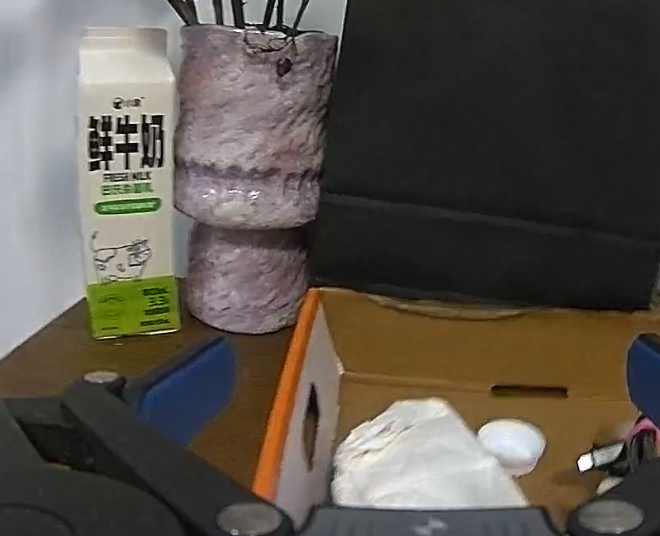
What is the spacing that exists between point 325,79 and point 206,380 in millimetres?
349

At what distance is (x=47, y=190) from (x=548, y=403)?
0.547 meters

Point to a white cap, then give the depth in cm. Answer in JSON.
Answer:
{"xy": [512, 445], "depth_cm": 34.5}

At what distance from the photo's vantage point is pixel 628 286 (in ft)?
1.350

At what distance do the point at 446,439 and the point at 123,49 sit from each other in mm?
343

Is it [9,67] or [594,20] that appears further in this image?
[9,67]

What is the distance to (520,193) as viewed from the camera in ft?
1.358

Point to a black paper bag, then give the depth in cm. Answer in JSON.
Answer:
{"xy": [509, 132], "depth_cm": 40.3}

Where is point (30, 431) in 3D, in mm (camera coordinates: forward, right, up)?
(92, -50, -28)

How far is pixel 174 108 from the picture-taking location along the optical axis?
0.442m

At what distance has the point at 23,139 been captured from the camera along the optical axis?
24.44 inches

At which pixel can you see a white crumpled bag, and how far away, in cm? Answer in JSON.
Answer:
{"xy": [426, 454], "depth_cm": 28.7}

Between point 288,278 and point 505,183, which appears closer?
point 505,183

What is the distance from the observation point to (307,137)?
450mm

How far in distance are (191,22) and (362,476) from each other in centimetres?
34.1

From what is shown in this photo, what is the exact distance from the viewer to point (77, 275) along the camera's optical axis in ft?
2.160

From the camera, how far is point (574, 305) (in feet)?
1.396

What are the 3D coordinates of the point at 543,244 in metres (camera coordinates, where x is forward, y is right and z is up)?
(0.418, 0.150, 0.015)

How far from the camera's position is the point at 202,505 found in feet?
0.225

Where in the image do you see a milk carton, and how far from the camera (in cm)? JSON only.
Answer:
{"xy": [129, 182], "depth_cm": 43.1}

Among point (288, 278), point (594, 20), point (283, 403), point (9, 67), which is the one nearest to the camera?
point (283, 403)
